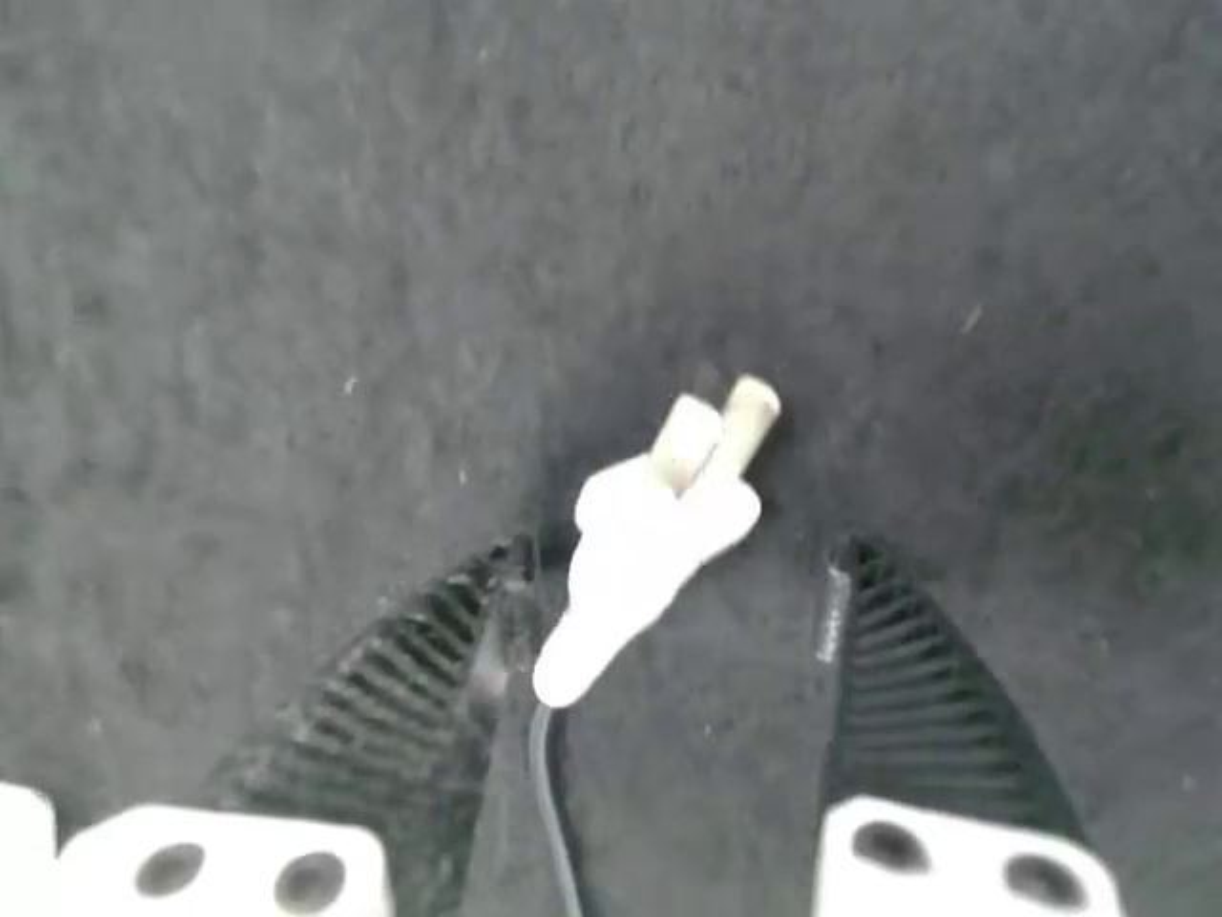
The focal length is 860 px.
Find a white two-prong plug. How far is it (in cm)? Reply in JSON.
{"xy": [640, 545], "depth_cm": 11.0}
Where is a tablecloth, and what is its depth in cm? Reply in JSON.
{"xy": [289, 230], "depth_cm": 10.6}
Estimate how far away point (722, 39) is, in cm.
9.5
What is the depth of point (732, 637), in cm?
12.9
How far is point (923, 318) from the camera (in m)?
0.107
